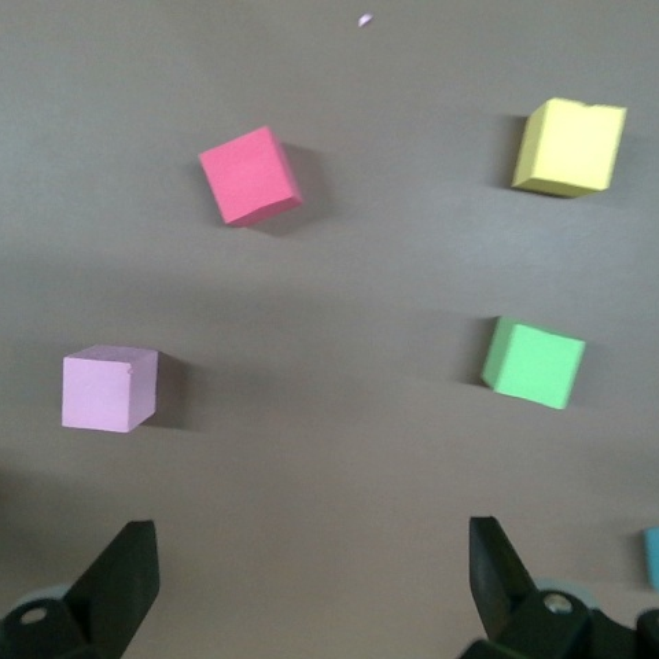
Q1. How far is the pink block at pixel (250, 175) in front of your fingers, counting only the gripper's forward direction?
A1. 0.280 meters

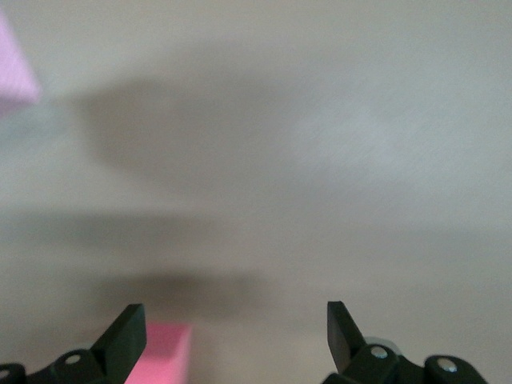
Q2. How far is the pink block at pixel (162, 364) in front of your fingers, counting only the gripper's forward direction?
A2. 0.084 meters

